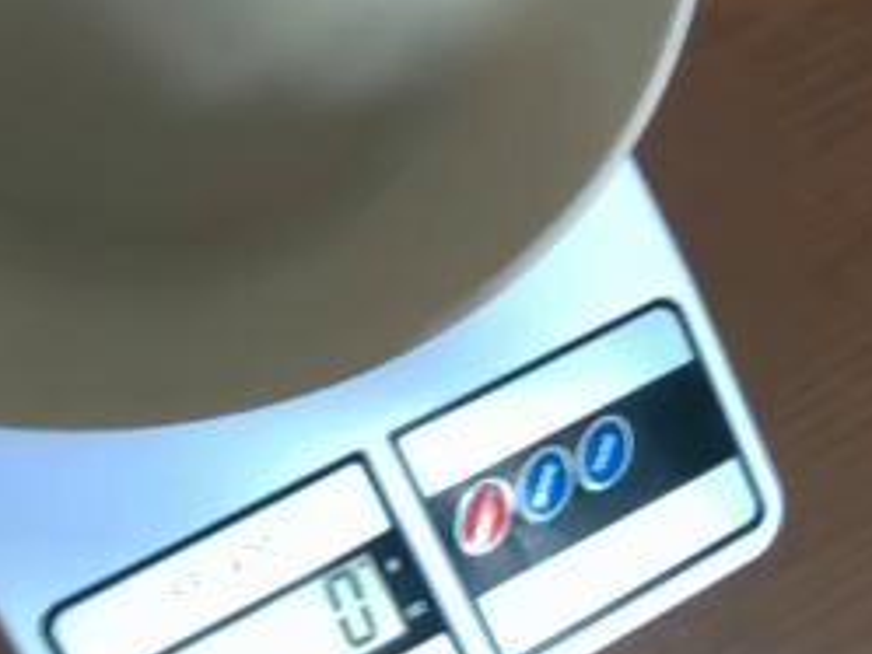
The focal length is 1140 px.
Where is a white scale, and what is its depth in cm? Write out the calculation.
Location: (292, 578)
Edges: (16, 646), (741, 395)
Apparent span = √((741 − 16)² + (646 − 395)²) = 767 px
Physical span ≈ 15.3 cm
Distance from the camera = focal length × physical span / apparent span = 1140 × 15.3 / 767 = 22.7 cm
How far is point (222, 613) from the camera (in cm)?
21.9
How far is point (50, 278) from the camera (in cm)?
19.0
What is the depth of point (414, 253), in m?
0.178
